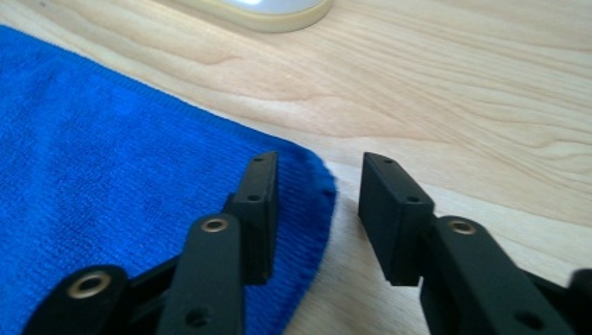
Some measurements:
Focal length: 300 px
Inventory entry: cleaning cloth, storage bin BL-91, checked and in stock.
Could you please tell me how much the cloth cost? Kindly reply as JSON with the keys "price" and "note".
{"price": null, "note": "I can't tell the price of the cloth from the photo."}
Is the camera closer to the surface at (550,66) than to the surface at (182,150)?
no
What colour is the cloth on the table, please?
Blue
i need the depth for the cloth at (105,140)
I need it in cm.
approx. 13.2 cm
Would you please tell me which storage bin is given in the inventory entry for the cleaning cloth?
The cleaning cloth is listed in storage bin BL-91.
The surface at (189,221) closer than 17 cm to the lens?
yes
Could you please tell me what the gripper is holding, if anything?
Nothing; its jaws are open
